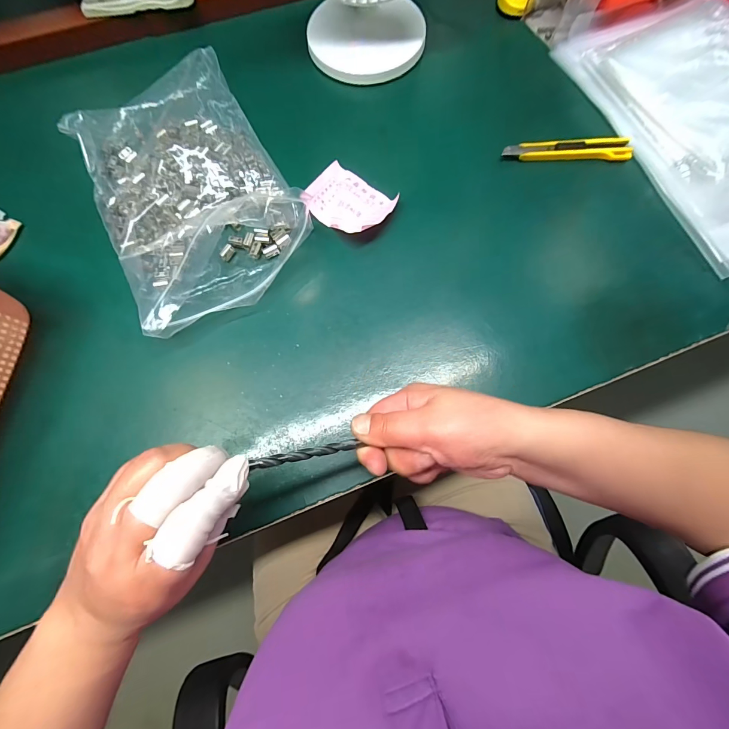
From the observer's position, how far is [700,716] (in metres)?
0.15

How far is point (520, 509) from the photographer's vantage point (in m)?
0.50

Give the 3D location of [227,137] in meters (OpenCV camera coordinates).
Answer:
(-0.147, -0.243, 0.374)

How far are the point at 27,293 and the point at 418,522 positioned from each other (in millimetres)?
462

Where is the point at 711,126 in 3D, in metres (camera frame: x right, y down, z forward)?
(0.333, -0.228, 0.335)

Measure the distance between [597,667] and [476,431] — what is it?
127mm

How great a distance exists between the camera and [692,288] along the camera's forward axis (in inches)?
12.86

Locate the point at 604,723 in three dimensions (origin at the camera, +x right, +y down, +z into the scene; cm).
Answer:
(10.7, 16.1, 15.6)

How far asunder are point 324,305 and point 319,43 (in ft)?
1.07

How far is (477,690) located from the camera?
177mm

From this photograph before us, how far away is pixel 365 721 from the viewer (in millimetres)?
172

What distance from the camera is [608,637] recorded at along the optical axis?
18.7cm

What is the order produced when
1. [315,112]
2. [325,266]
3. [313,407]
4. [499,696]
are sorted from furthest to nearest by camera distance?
[315,112] > [325,266] > [313,407] > [499,696]

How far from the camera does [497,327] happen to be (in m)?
0.32

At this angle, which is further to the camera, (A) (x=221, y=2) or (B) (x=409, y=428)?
(A) (x=221, y=2)

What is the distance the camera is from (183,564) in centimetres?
15.7

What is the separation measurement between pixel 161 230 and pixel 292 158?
6.10 inches

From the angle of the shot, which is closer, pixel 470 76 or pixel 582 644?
pixel 582 644

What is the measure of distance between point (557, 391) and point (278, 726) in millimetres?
296

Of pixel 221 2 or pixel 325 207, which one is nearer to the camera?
pixel 325 207

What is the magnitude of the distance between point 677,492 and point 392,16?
1.764 ft

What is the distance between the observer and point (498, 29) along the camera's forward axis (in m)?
0.42

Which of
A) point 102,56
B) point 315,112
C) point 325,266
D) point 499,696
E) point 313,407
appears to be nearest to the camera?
point 499,696
